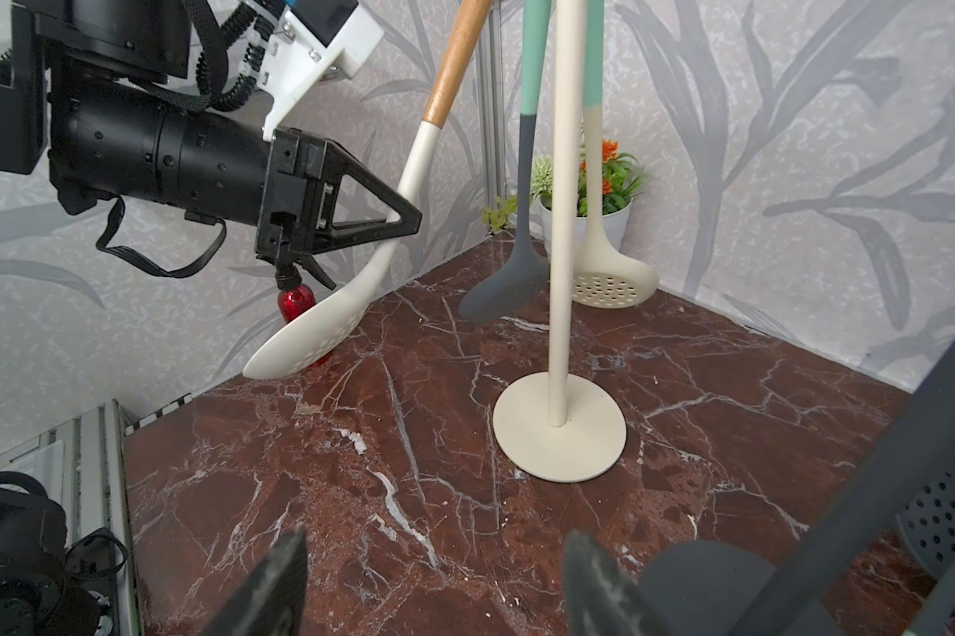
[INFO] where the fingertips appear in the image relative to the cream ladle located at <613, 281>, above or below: Below
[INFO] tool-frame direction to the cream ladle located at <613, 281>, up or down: Down
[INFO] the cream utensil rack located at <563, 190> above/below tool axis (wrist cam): 0.7 inches up
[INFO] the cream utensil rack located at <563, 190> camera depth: 12.7 inches
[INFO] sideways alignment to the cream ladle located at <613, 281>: 6.3 inches right
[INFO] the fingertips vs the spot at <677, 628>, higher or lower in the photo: Higher
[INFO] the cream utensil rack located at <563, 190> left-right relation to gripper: Right
